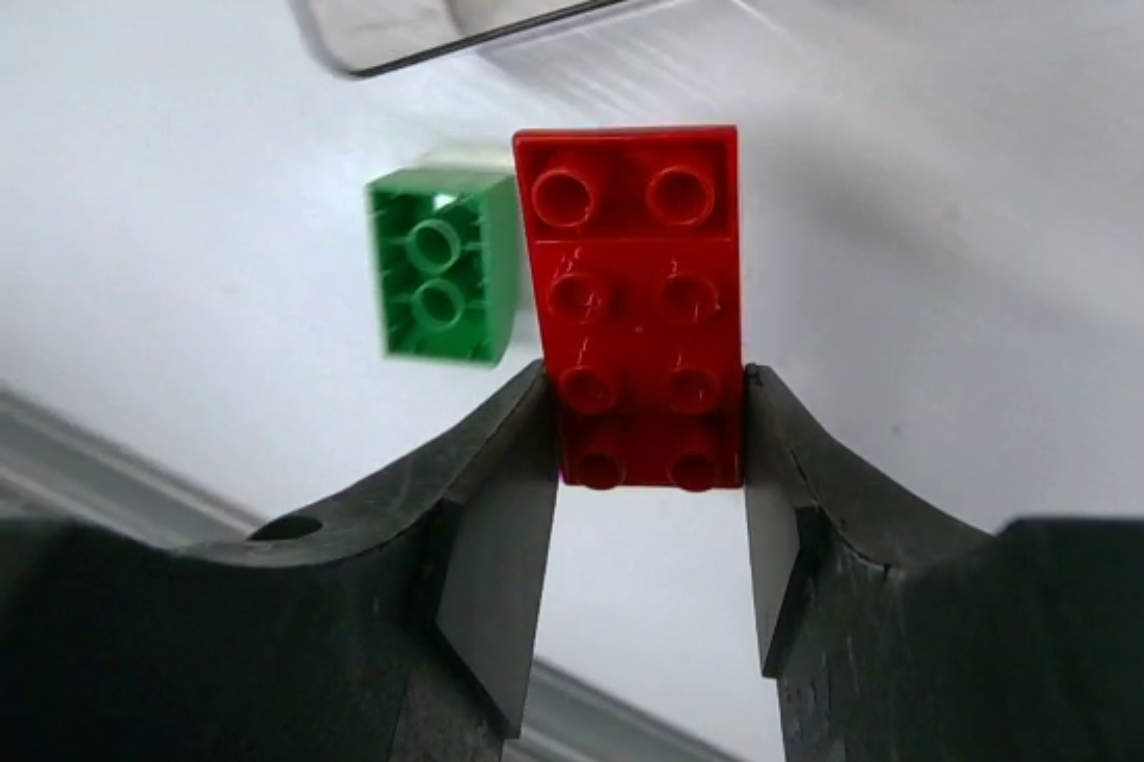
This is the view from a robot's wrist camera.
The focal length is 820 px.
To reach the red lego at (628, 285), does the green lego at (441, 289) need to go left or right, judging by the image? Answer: right
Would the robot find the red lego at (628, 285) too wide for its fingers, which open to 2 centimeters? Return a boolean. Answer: true
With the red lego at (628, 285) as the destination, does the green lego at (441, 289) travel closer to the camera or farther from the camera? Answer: closer
